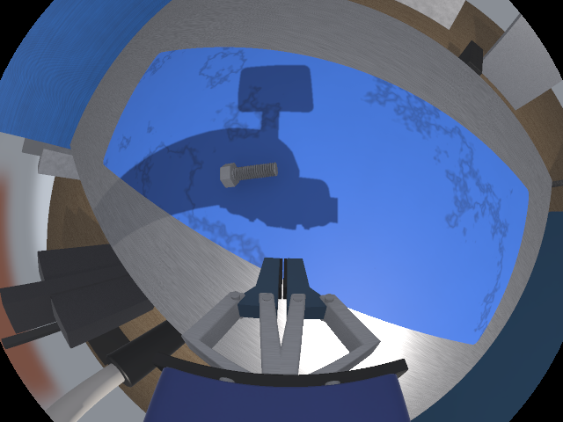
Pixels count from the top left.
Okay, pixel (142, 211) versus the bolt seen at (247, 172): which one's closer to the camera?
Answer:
bolt seen at (247, 172)
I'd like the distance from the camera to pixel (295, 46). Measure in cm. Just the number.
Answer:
16.6
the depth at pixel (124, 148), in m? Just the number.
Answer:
0.210
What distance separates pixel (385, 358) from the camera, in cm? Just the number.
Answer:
14.0
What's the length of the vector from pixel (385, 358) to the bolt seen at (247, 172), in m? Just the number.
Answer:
0.232
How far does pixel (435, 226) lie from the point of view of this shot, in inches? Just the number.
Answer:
5.4
